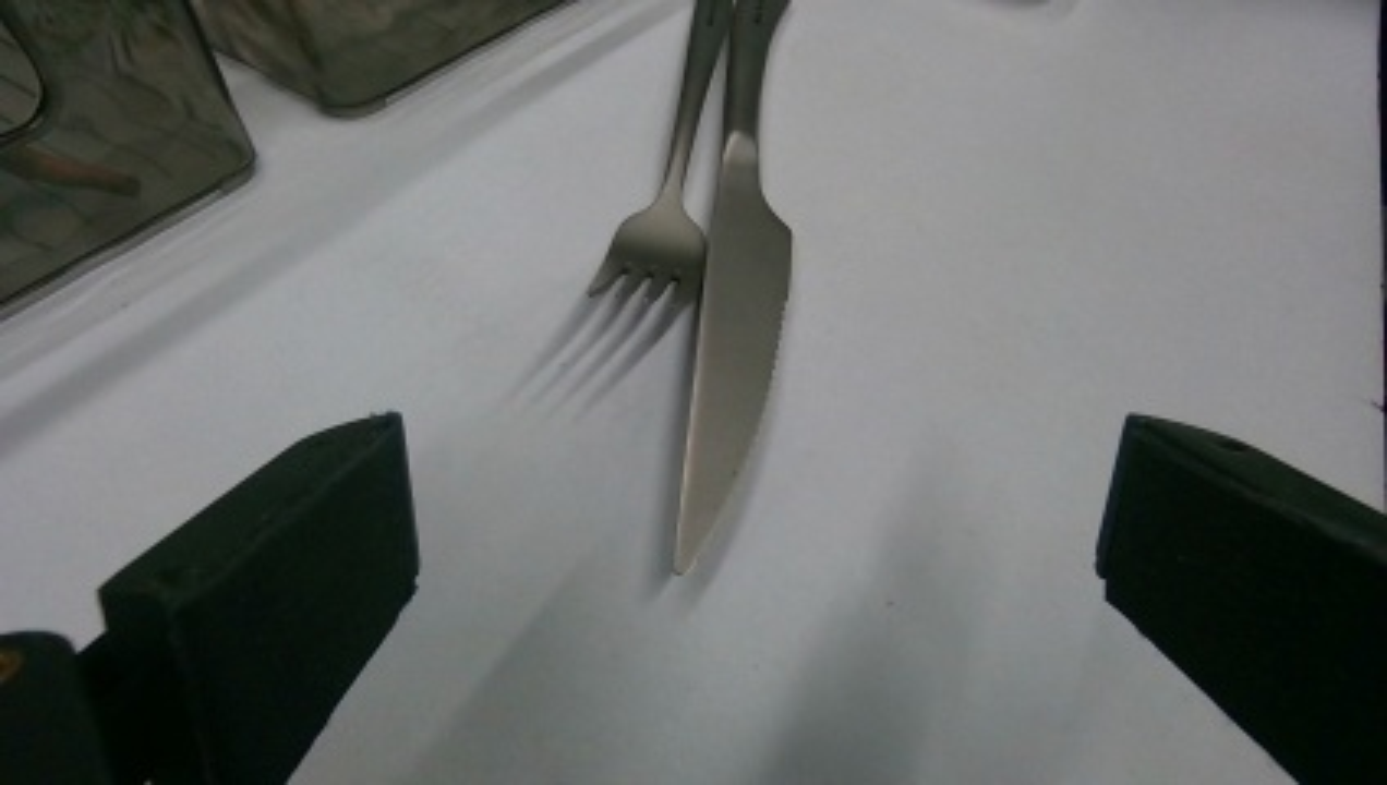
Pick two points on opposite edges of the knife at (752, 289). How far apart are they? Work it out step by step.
Real size ≈ 1.9 cm
Opposite edges: (706, 284), (787, 294)
Apparent size = √((787 - 706)² + (294 - 284)²) = 82 px
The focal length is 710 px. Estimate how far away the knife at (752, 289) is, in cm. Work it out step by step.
Distance = focal length · real size / apparent size = 710 · 1.9 / 82 = 16.5 cm
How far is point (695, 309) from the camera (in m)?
0.166
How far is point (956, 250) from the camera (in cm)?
19.1
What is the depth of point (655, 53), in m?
0.233
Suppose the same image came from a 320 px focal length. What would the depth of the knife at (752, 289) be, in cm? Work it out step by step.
Distance = focal length · real size / apparent size = 320 · 1.9 / 82 = 7.4 cm
